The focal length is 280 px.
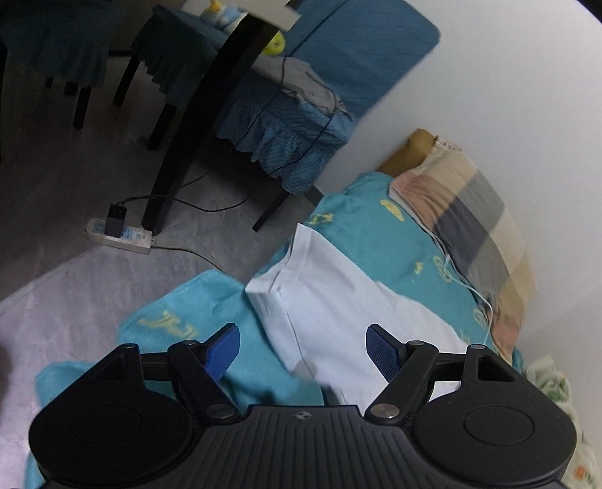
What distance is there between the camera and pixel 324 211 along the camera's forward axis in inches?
19.49

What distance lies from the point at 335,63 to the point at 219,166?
566 mm

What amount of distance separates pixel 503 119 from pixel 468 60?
253mm

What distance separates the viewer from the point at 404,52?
74.6 centimetres

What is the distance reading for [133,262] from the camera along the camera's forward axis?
58.7 cm

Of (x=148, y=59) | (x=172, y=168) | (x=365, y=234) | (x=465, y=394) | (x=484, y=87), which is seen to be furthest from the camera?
(x=484, y=87)

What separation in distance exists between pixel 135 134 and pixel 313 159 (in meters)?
0.626

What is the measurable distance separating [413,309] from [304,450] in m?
0.367

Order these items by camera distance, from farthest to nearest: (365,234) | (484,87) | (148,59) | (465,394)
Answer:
(484,87) → (148,59) → (365,234) → (465,394)

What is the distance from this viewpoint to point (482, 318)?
0.657 m

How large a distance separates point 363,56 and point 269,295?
37.38 inches

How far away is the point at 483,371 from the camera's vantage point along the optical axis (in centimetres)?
7.9

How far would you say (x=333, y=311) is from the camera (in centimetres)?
27.3

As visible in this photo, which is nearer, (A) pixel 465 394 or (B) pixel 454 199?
(A) pixel 465 394

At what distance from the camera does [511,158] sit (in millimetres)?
782

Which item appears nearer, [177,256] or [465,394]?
[465,394]

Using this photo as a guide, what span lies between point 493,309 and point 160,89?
120.5 cm

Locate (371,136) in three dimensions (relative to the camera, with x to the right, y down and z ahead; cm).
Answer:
(25.8, -48.1, 97.9)

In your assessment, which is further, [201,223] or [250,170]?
[250,170]

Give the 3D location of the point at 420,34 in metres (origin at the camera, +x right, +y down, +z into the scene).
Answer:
(0.411, -0.810, 0.687)

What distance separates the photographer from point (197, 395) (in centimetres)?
6.6

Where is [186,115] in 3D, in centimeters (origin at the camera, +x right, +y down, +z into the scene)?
(-21.4, -27.0, 43.2)

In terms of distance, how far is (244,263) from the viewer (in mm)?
813
